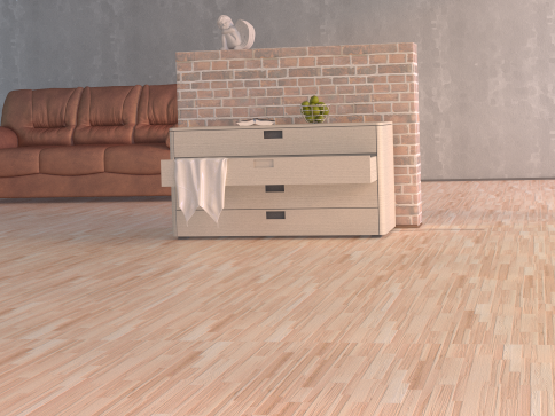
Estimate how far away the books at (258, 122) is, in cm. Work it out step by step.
Opposite edges: (237, 122), (275, 121)
Physical size ~ 21.2 cm
Size in pixels = sqrt((275 - 237)**2 + (122 - 121)**2) = 38 px
Focal length ~ 1020 px
Distance = focal length * physical size / size in pixels = 1020 * 21.2 / 38 = 569.1 cm
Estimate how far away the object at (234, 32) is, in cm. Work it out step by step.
Opposite edges: (220, 32), (255, 32)
Physical size ~ 20.7 cm
Size in pixels = 255 - 220 = 35 px
Distance = focal length * physical size / size in pixels = 1020 * 20.7 / 35 = 603.3 cm
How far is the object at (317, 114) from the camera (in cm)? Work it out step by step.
Opposite edges: (300, 107), (330, 107)
Physical size ~ 16.6 cm
Size in pixels = 330 - 300 = 30 px
Distance = focal length * physical size / size in pixels = 1020 * 16.6 / 30 = 564.4 cm
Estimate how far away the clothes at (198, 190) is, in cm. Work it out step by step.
Opposite edges: (188, 158), (188, 224)
Physical size ~ 34.4 cm
Size in pixels = 224 - 158 = 66 px
Distance = focal length * physical size / size in pixels = 1020 * 34.4 / 66 = 531.6 cm
